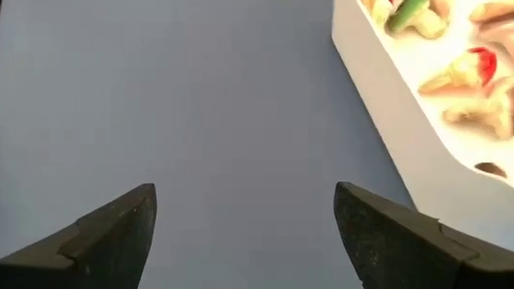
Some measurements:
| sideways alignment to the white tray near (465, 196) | right: 91 millimetres |
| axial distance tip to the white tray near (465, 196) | 14 millimetres |
